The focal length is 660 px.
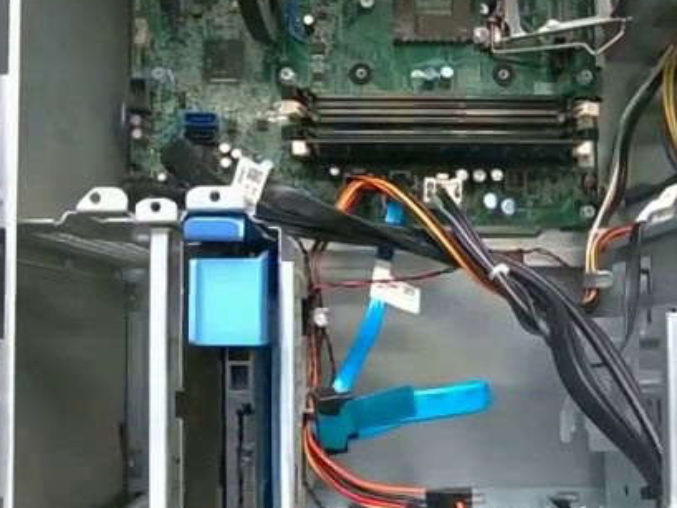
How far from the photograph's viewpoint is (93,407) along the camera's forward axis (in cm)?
30.0

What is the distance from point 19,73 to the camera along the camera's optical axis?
7.91 inches

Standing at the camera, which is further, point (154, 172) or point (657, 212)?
point (154, 172)

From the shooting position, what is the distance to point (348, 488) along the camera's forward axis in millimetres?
246

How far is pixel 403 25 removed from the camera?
1.150ft

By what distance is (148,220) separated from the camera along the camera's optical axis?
0.664ft

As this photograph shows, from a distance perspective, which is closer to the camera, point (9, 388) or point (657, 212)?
point (9, 388)

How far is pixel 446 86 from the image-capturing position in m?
0.348

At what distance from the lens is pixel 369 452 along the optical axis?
347 millimetres

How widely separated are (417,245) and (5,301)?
0.530 feet

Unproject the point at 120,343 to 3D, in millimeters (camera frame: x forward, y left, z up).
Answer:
(342, 112, -46)

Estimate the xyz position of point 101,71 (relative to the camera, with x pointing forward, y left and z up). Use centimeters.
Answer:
(31.3, 10.7, 8.3)

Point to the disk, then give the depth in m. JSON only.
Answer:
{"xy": [225, 427], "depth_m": 0.200}

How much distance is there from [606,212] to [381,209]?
0.115 meters

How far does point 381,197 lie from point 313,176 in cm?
4.7

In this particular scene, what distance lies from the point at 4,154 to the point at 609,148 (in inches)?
11.21

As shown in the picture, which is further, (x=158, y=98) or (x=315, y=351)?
(x=158, y=98)

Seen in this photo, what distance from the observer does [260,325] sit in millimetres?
199
